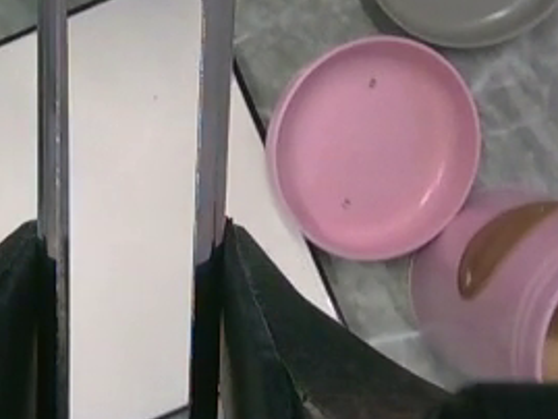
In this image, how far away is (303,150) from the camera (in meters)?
0.425

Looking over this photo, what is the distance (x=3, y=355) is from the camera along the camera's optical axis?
4.08 inches

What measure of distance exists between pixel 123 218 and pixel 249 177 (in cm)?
6.9

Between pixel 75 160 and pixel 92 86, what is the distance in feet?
0.131

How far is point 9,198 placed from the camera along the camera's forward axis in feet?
1.357

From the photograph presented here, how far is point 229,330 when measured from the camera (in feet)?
0.402

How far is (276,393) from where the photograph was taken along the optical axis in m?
0.080

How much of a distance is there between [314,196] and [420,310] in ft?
0.269

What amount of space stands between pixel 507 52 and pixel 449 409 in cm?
43.9

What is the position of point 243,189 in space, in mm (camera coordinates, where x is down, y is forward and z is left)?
(-11, 427, 19)

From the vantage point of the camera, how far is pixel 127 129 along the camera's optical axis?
0.417 m

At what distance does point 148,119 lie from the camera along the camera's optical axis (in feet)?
1.371

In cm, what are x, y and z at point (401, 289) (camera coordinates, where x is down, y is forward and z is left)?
(4.2, 46.1, -6.4)

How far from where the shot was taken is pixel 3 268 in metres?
0.116

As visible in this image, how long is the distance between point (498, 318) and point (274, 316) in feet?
0.845

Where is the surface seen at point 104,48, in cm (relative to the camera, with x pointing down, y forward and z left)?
(-8.3, 40.9, 9.0)

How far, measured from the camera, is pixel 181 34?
1.346 feet
